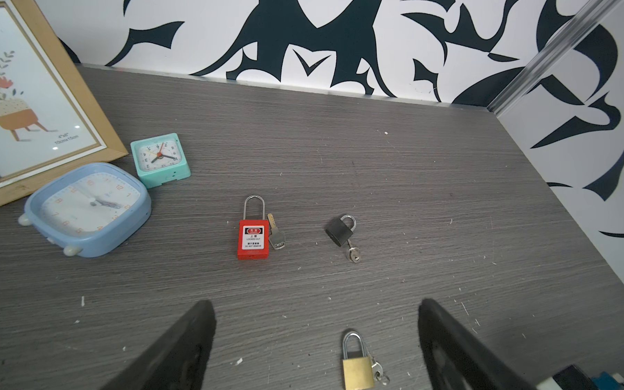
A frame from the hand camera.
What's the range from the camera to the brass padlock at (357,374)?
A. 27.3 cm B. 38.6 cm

A

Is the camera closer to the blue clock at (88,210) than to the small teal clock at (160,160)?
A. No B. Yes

B

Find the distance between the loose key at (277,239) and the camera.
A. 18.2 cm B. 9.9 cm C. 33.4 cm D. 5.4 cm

C

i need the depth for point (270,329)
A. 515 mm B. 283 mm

B

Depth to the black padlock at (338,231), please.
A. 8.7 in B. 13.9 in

B

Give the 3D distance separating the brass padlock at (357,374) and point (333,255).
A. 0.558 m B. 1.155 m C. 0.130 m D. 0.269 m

C

